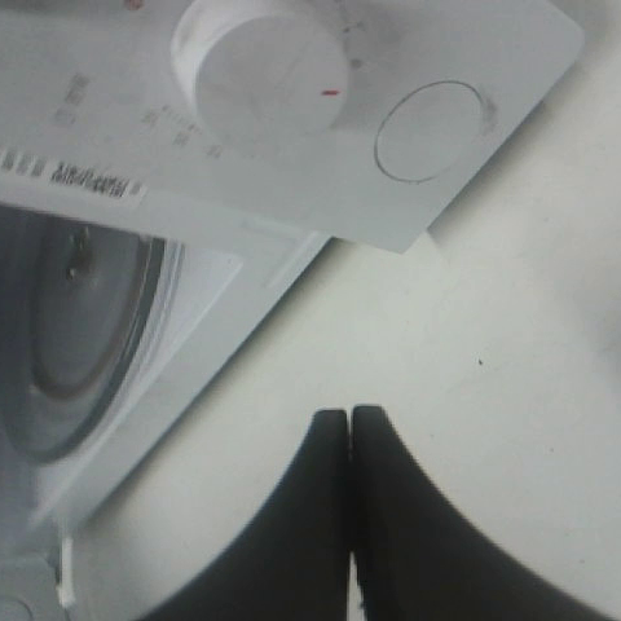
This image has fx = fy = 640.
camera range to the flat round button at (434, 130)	188 millimeters
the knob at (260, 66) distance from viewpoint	139 millimeters
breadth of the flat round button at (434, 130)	34 millimeters
